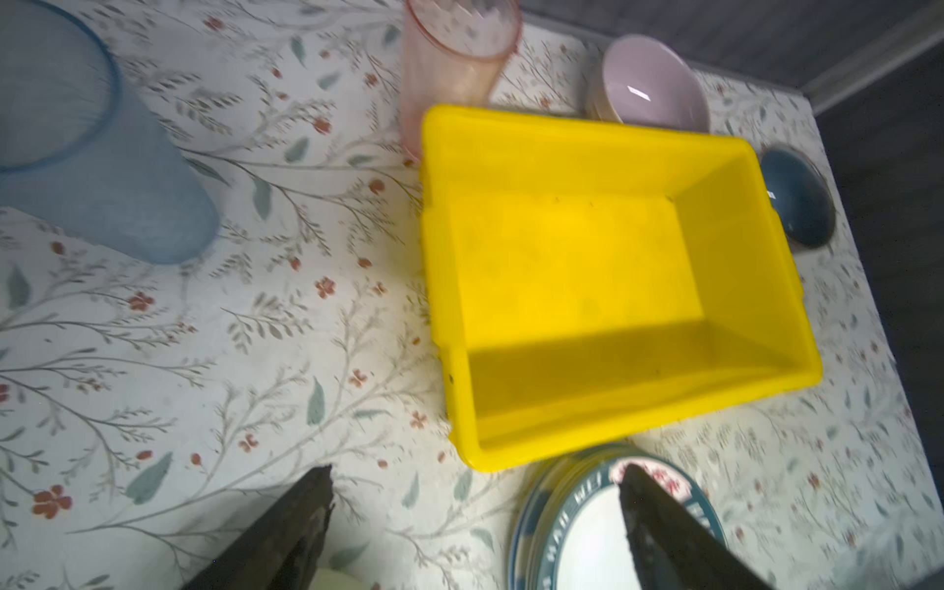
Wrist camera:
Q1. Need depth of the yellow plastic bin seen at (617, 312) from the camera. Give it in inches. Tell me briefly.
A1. The yellow plastic bin seen at (617, 312) is at a depth of 14.8 inches.

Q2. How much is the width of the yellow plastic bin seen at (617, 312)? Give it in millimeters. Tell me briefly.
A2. In reality, the yellow plastic bin seen at (617, 312) is 245 millimeters wide.

